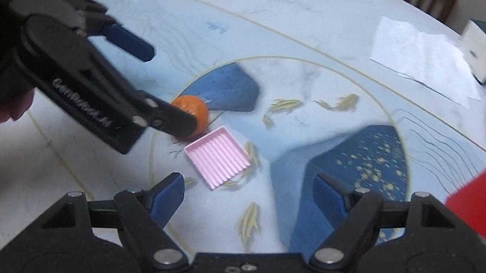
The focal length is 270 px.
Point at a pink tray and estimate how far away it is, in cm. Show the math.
Pixel: (218, 157)
Edge pixels: (197, 170), (237, 142)
Span in pixels = √((237 - 197)² + (170 - 142)²) = 49 px
Actual span ≈ 4.3 cm
Depth = focal length · actual span / span in pixels = 270 · 4.3 / 49 = 23.7 cm
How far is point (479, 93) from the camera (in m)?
0.32
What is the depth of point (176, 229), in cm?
19.5
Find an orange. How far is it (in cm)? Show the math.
Pixel: (185, 100)
Edge pixels: (183, 95), (204, 130)
Span in pixels = √((204 - 183)² + (130 - 95)²) = 41 px
Actual span ≈ 3.6 cm
Depth = focal length · actual span / span in pixels = 270 · 3.6 / 41 = 23.7 cm
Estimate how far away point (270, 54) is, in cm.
32.7
